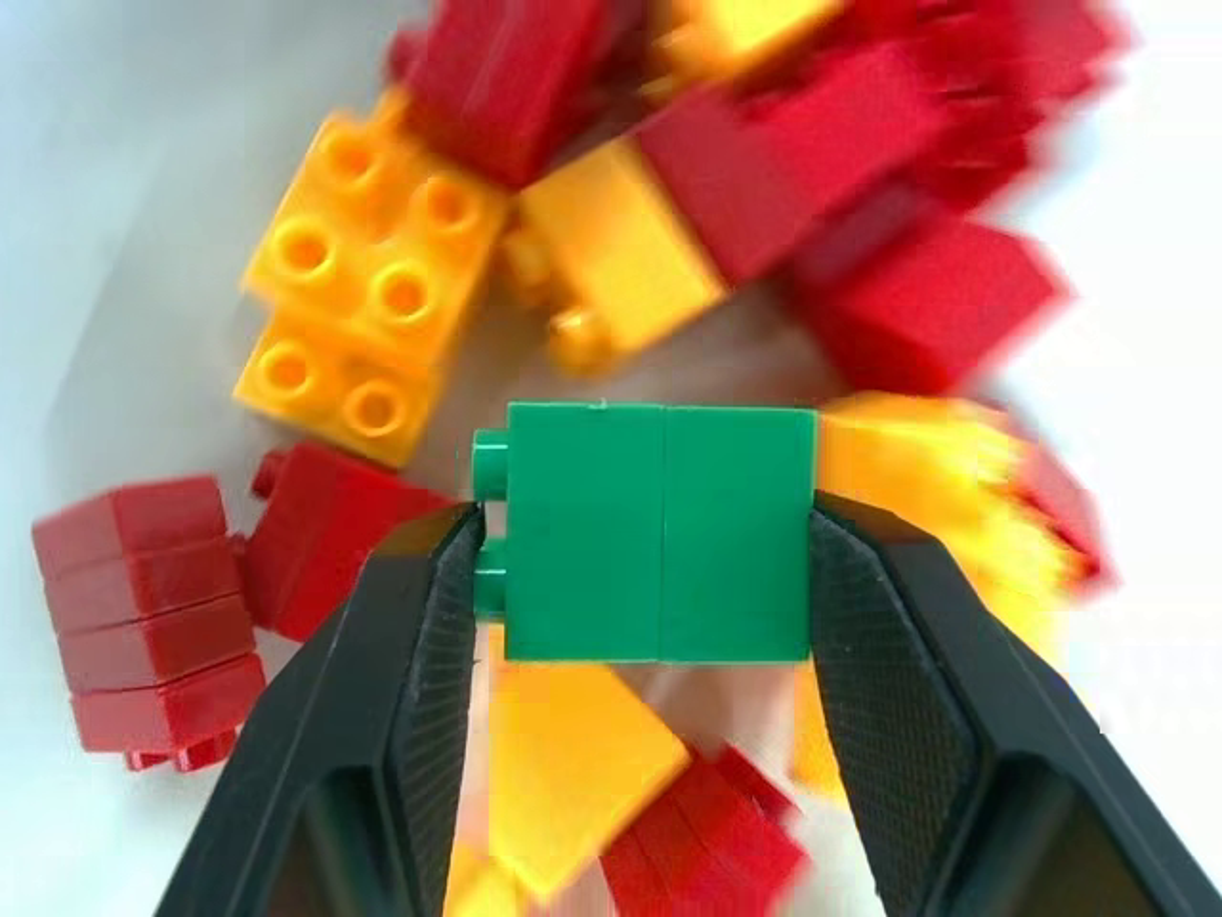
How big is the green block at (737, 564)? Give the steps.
True size ~ 3.1 cm
Opposite edges: (735, 661), (742, 409)
Size in pixels = sqrt((742 - 735)**2 + (661 - 409)**2) = 252 px
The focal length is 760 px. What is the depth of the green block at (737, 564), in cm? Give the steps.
Depth = focal length * true size / size in pixels = 760 * 3.1 / 252 = 9.3 cm
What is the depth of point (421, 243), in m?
0.111
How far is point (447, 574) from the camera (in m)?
0.079
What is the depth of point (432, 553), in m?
0.078
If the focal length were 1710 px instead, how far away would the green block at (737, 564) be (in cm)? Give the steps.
Depth = focal length * true size / size in pixels = 1710 * 3.1 / 252 = 21.0 cm
